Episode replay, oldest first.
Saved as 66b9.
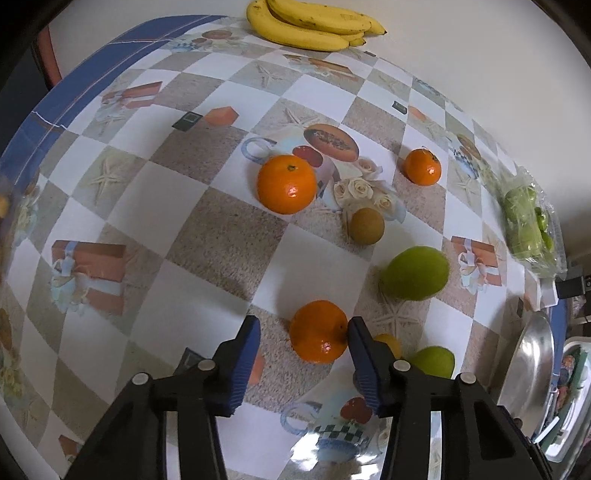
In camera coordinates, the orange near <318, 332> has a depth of 11.3 cm.
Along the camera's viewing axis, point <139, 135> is 16.3 cm out.
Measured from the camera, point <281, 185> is 13.7 cm away.
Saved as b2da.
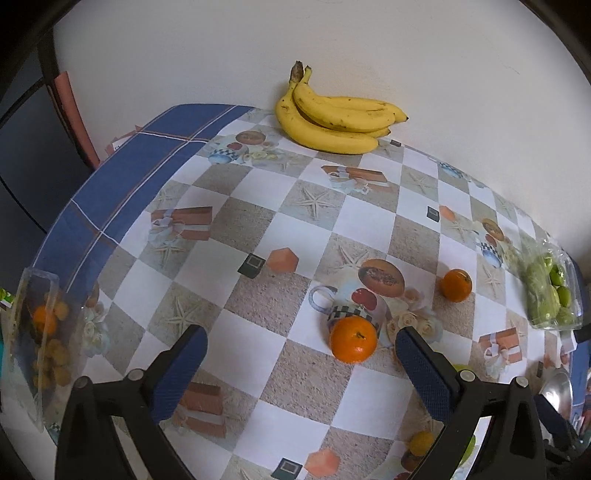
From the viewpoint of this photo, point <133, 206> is 26.0 cm away.
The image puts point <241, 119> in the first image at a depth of 18.5 cm.
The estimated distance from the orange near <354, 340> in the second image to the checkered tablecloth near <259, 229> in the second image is 15.1 cm.
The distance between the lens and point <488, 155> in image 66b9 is 26.6 cm.
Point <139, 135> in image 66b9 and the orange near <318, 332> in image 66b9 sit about 22.1 cm from each other.
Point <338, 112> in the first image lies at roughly 20.9 cm from the camera.
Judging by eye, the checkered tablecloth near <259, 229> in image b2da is 24.4 cm from the camera.
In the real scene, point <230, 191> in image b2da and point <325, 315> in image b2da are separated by 19.0 cm, point to point.
